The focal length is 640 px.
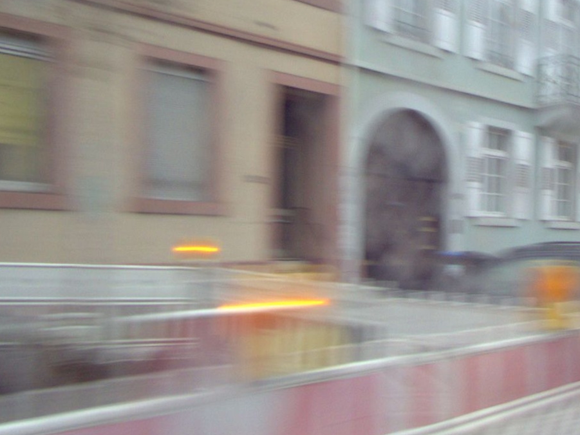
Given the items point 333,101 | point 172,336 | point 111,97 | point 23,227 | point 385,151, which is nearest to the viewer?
point 172,336

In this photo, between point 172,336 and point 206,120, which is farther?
point 206,120

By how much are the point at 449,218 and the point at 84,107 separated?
24.4 feet

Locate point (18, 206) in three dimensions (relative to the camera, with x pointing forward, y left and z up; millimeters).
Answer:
(8750, 3377, 125)

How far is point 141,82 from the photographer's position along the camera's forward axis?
960 centimetres

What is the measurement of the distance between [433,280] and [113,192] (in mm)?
4643

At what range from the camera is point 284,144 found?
12.1 meters

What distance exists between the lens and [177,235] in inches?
389

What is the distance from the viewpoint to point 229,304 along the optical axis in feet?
20.9

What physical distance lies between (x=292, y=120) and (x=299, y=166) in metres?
0.84

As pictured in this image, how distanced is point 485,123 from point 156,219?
770 centimetres

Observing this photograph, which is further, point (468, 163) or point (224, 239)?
point (468, 163)

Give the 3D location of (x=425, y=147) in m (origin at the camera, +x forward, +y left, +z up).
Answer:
(12.85, -2.76, 1.38)

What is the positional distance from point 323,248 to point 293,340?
12.5 feet

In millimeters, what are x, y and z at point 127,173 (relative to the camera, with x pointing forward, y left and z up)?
(9453, 2218, 584)

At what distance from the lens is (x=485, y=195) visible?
45.1ft

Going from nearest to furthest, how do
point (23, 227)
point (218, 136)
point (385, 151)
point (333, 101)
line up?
point (23, 227), point (218, 136), point (333, 101), point (385, 151)

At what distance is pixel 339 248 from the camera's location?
11467mm

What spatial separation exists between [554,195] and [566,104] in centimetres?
219

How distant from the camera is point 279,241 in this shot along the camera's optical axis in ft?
39.7

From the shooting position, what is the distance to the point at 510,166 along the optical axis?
14.3m

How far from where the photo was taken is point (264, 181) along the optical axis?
10.6 metres

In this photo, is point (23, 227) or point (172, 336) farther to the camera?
point (23, 227)
